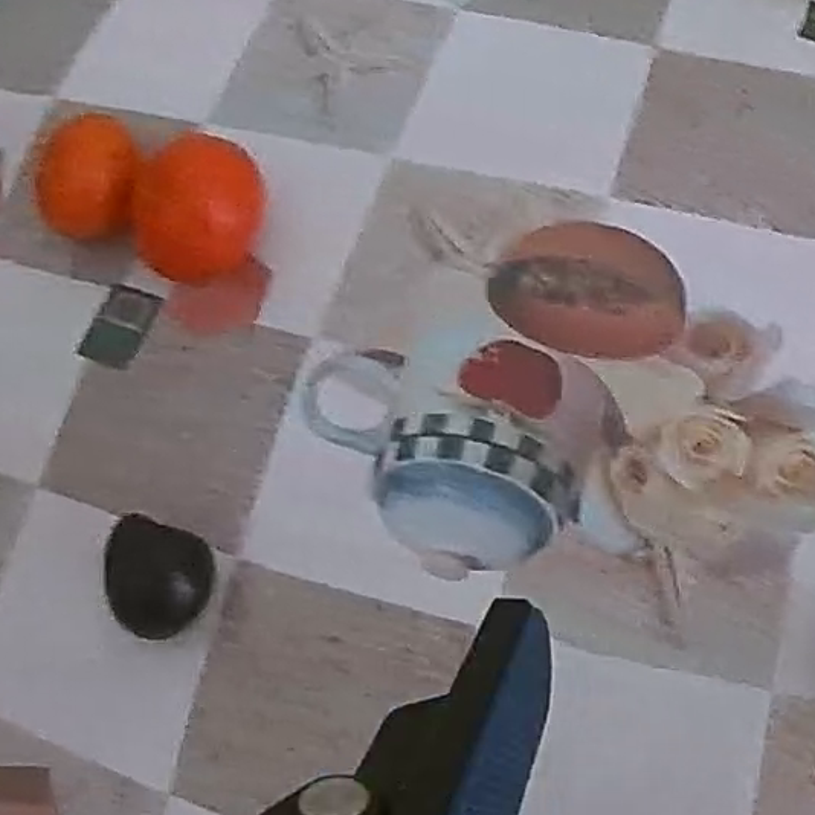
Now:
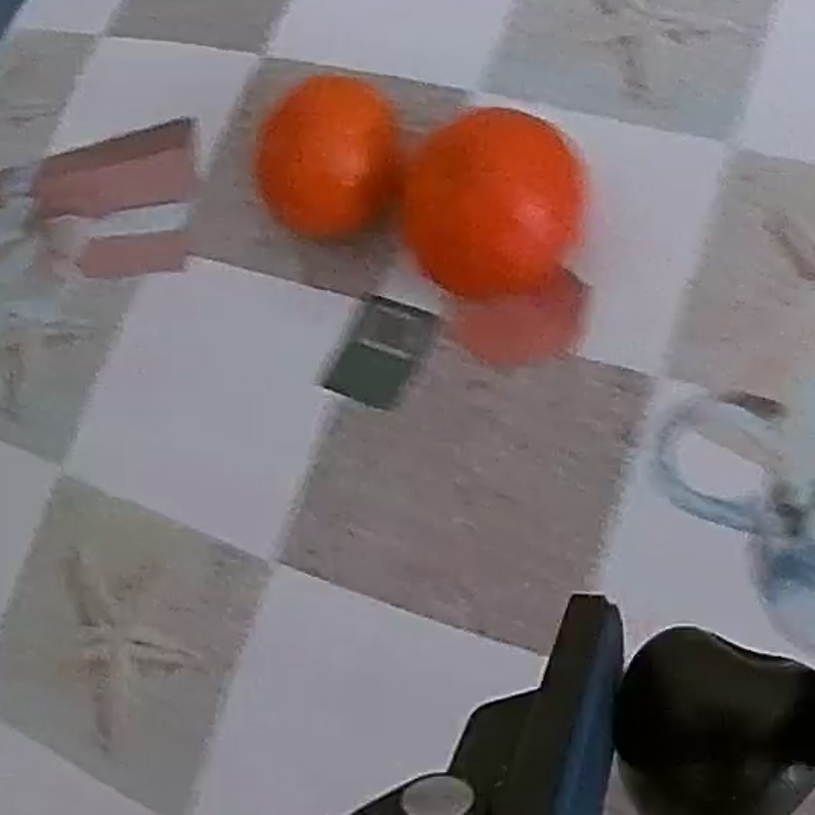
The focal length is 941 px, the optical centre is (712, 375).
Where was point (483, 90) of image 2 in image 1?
[209, 122]
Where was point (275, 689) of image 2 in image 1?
[32, 582]
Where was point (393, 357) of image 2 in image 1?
[127, 330]
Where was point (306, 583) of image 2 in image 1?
[56, 501]
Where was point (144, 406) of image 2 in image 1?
out of view
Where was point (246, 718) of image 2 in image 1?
[12, 606]
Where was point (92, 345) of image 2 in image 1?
out of view
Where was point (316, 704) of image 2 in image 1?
[60, 592]
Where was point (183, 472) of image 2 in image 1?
out of view
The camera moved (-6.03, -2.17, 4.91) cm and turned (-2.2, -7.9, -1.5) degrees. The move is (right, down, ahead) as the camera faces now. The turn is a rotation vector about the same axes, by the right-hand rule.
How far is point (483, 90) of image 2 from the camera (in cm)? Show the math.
Same point in image 1: (209, 122)
Lens distortion: too large to triangulate
Depth ≈ 22.1 cm
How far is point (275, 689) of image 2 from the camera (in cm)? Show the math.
Same point in image 1: (32, 582)
Lens distortion: too large to triangulate
Depth ≈ 16.6 cm
